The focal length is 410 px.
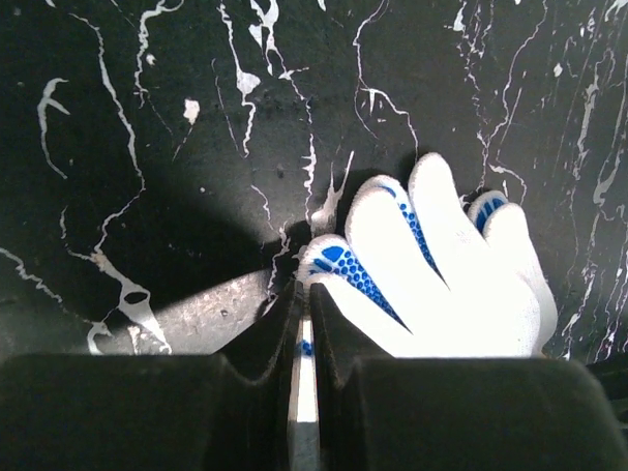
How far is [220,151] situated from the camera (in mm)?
138

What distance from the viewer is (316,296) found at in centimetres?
12.5

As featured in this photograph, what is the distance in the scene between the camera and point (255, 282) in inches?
6.30

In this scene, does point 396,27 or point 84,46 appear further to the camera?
point 396,27

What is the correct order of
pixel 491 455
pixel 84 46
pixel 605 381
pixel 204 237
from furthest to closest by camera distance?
pixel 605 381 > pixel 204 237 > pixel 84 46 > pixel 491 455

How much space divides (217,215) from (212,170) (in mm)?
16

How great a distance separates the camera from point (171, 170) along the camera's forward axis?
0.132 meters

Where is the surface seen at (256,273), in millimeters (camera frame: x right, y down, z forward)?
(-23, 15, 159)

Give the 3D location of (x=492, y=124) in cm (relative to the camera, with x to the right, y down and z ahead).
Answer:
(8.7, -5.4, 19.8)

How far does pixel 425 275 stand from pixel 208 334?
9.3 cm

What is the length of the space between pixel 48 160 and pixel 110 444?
0.365 feet

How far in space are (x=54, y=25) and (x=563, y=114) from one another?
9.33 inches

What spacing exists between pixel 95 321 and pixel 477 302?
0.522 feet

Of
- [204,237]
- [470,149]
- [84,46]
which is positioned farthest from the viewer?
[470,149]

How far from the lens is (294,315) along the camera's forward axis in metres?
0.113

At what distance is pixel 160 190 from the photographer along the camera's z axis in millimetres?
132

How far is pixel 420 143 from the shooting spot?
0.180 meters

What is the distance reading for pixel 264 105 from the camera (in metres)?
0.141

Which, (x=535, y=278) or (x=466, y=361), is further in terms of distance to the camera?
(x=535, y=278)

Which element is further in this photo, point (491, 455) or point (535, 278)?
point (535, 278)

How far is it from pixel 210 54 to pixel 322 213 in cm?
7.1

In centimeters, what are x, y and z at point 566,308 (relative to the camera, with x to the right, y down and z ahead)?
(18.3, 5.3, 29.4)

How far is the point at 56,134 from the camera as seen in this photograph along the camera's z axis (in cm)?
11.3
